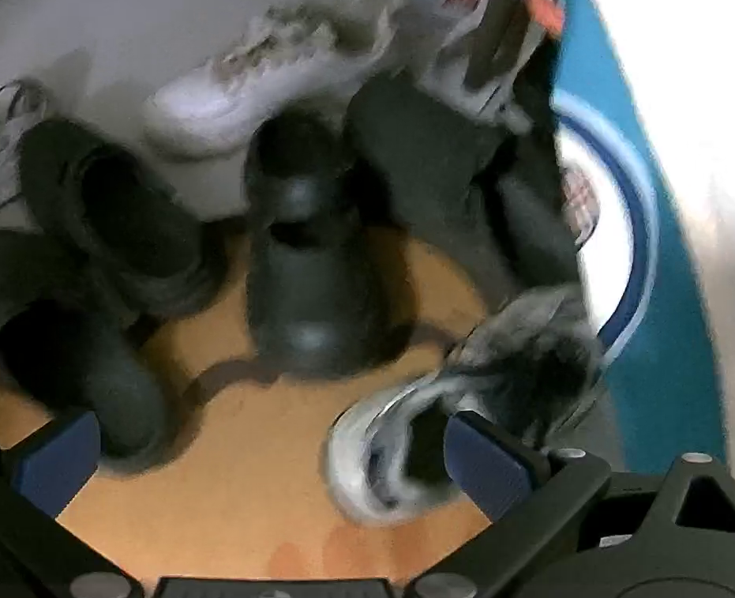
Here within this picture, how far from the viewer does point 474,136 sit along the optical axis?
0.473 m

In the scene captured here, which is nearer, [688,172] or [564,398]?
[688,172]

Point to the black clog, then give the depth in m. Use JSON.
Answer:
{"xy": [316, 257], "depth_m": 0.433}

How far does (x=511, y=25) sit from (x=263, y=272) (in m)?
0.342

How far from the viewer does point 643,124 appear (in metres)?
0.237

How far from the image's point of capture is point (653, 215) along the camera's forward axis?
25.7 cm

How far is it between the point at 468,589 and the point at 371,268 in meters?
0.401

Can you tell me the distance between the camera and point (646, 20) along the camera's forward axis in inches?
8.61

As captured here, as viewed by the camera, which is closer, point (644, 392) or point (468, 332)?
point (644, 392)

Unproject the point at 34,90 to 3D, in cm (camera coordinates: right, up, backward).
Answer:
(-34.2, 21.9, -51.1)

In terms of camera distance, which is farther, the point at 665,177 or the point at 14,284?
the point at 14,284

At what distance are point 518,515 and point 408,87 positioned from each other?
1.646ft

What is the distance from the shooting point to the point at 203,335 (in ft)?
1.596

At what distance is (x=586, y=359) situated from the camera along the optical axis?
1.318ft

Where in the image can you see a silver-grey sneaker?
[466, 400]

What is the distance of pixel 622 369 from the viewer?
0.293 metres

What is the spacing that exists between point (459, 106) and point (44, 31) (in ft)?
1.761

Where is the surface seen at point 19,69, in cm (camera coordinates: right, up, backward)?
(-42.7, 28.9, -59.7)

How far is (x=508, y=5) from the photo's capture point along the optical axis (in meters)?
0.487

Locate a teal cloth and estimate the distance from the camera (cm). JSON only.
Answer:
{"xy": [600, 139], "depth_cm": 26.5}
